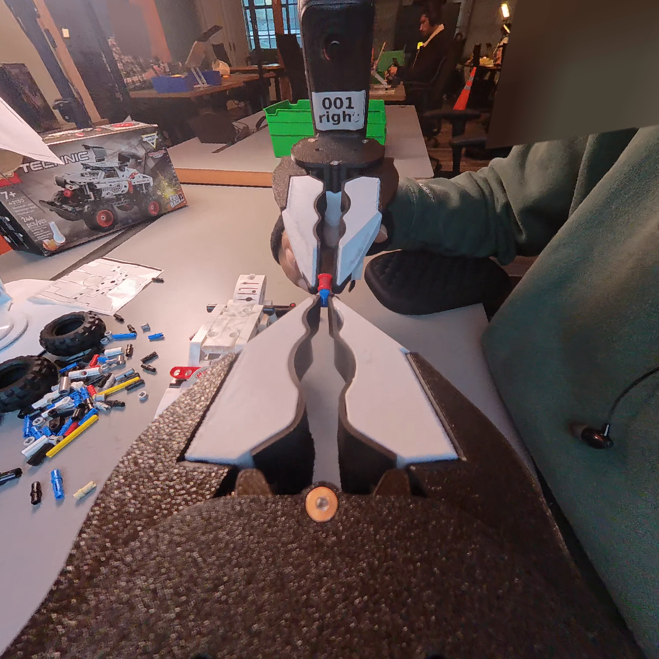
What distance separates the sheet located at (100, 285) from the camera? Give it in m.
0.386 meters
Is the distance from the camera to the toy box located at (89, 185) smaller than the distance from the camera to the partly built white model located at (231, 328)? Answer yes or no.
no
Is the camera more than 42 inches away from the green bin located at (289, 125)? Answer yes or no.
no
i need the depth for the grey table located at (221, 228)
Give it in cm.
51.6 centimeters
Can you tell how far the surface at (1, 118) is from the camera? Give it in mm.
287 millimeters
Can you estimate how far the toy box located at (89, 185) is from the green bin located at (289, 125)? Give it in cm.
44.9 centimeters
